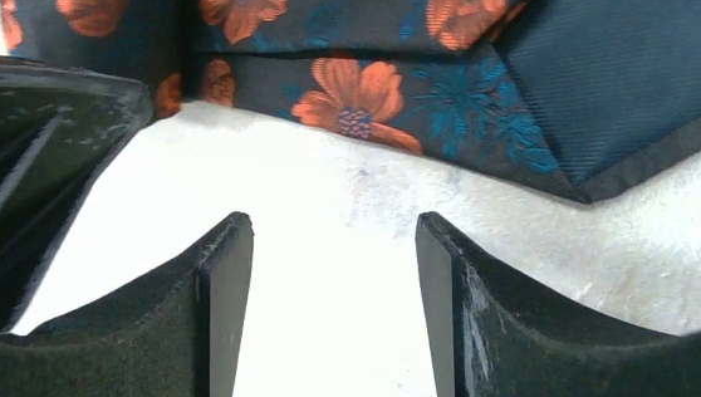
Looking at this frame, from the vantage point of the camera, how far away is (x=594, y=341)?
66 mm

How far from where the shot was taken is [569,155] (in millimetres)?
143

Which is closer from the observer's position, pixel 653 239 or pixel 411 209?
pixel 653 239

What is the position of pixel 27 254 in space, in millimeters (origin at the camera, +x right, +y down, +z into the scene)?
(-75, 13, 125)

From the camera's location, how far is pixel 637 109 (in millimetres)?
134

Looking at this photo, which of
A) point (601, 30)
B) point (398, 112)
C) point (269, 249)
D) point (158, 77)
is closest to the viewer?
point (601, 30)

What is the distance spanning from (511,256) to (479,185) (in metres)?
0.023

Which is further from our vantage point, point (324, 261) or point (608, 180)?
point (324, 261)

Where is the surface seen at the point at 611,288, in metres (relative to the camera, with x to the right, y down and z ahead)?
(0.070, 0.024, 0.150)

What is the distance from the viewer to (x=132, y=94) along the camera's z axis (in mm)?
142

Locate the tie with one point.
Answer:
(362,20)

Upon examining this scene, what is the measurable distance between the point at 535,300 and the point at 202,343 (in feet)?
0.185

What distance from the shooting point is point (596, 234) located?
0.491 ft

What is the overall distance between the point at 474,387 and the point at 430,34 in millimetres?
96

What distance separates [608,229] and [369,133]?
7.5 cm

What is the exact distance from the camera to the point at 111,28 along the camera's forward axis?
0.575 feet

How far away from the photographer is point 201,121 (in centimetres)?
23.2

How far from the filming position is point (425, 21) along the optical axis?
151 millimetres
